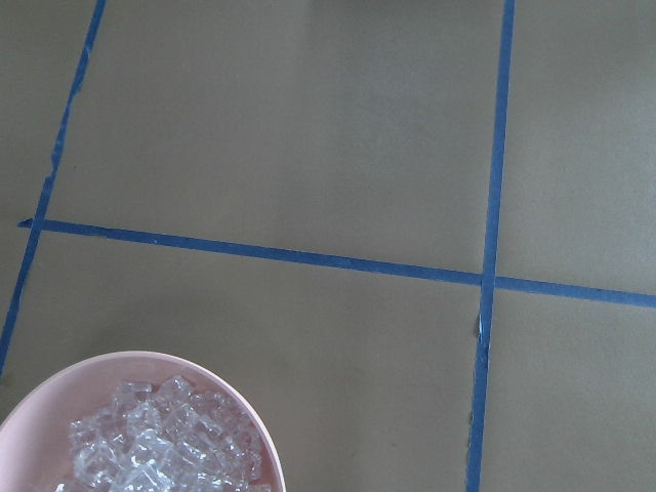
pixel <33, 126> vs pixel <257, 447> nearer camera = pixel <257, 447>
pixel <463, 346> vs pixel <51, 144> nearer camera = pixel <463, 346>
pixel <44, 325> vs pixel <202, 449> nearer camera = pixel <202, 449>
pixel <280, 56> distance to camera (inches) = 17.8
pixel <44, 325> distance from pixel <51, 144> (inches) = 6.7
